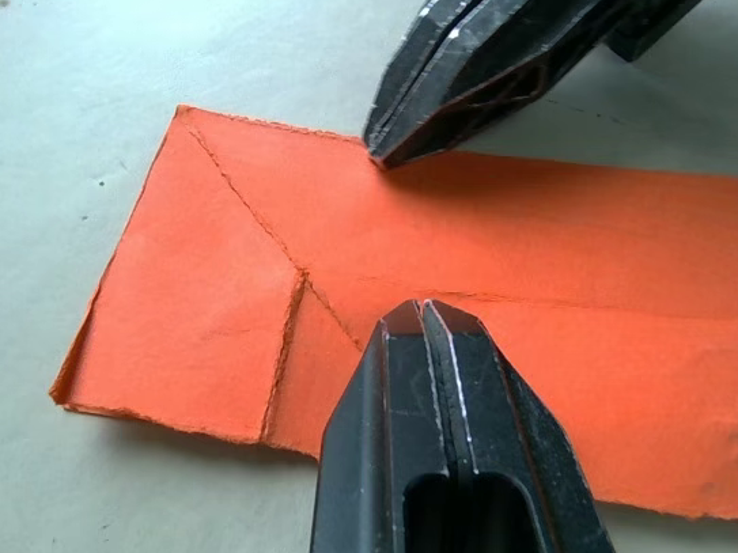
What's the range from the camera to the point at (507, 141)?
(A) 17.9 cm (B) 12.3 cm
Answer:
(B)
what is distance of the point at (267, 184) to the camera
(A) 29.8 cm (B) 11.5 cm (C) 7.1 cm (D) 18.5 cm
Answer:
(B)
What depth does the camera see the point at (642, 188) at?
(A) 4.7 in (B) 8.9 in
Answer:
(A)
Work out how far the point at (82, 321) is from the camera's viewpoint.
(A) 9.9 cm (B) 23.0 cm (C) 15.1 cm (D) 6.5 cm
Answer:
(A)
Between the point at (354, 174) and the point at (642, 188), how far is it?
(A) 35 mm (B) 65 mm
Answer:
(B)
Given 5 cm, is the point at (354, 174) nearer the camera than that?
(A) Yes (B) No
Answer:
(B)
